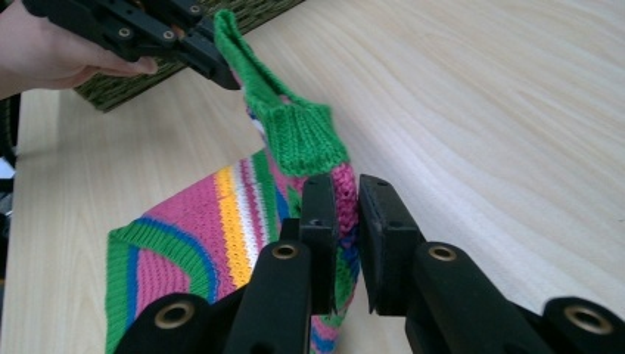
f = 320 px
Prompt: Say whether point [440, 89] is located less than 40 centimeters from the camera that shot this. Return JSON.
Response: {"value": true}

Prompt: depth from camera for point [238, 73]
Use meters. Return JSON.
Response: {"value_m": 0.177}

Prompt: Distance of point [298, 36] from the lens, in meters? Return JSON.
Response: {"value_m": 0.337}

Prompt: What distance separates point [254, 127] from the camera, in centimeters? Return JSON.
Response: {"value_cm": 28.4}

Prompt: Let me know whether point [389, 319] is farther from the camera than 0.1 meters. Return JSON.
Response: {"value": true}

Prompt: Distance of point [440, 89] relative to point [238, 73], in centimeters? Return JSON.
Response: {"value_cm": 16.1}

